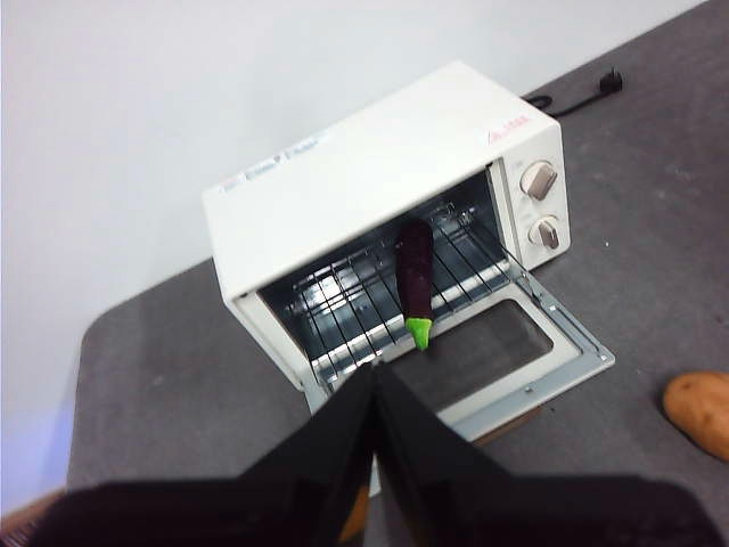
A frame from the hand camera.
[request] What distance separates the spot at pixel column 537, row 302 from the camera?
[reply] Roughly 22 in.
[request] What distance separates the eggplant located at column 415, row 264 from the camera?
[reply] Roughly 22 in.
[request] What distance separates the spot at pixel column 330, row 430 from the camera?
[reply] Roughly 4 in.
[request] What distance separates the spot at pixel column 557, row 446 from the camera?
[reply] Roughly 20 in.
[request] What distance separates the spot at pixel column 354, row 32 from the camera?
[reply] Roughly 30 in.
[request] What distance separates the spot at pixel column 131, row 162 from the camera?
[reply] Roughly 30 in.
